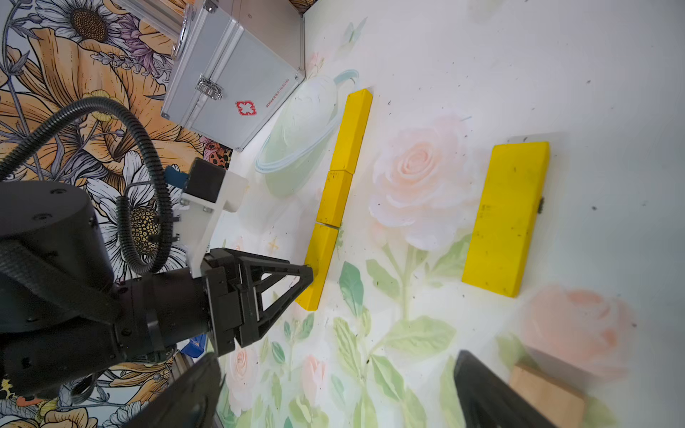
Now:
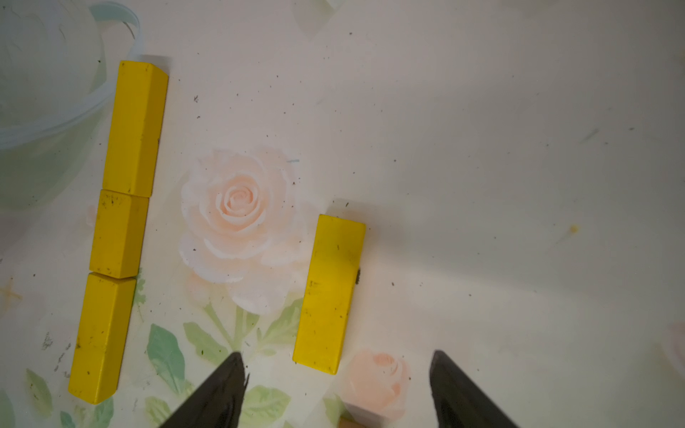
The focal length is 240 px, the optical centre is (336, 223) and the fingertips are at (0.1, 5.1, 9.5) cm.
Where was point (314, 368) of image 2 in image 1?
[485, 290]
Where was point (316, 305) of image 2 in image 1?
[488, 226]
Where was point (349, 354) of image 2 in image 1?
[531, 288]
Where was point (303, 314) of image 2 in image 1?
[474, 238]
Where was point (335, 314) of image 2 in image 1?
[512, 233]
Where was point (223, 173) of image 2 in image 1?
[405, 145]
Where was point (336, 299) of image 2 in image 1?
[514, 219]
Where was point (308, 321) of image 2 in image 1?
[479, 243]
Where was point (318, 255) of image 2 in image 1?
[492, 181]
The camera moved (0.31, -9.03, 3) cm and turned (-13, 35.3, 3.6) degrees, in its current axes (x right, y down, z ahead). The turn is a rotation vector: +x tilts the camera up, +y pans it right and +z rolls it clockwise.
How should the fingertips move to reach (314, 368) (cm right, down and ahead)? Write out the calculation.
Same point in image 1: (485, 290)
Lens distortion: small
With the camera's turn undone = (485, 290) rotated by (13, -35.3, -3.6) degrees = (321, 223)
Shift in y = 223 - 368 = -145 px
Pixels from centre = 223 - 223 = 0 px
Depth = (focal length * move down - pixels from centre * move ahead) / shift = (240 * (-9.03) - 0 * 3) / (-145) = (-2167.2 - 0) / (-145) = -2167.2 / (-145) = 14.9 cm
Right of the camera: about -1.4 cm
Down from the camera: about 8.4 cm
Offset = (right, down, depth) - fingertips = (-1.4, 8.4, 14.9) - (0.1, 5.1, 9.5) = (-1.5, 3.3, 5.4) cm
Between the fingers? no
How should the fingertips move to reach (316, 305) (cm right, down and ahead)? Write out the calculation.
Same point in image 1: (488, 226)
Lens distortion: small
With the camera's turn undone = (488, 226) rotated by (13, -35.3, -3.6) degrees = (323, 169)
Shift in y = 169 - 305 = -136 px
Pixels from centre = 169 - 223 = -54 px
Depth = (focal length * move down - pixels from centre * move ahead) / shift = (240 * (-9.03) - (-54) * 3) / (-136) = (-2167.2 - (-162)) / (-136) = -2005.2 / (-136) = 14.7 cm
Right of the camera: about -1.2 cm
Down from the camera: about 4.7 cm
Offset = (right, down, depth) - fingertips = (-1.2, 4.7, 14.7) - (0.1, 5.1, 9.5) = (-1.3, -0.4, 5.2) cm
Between the fingers? no
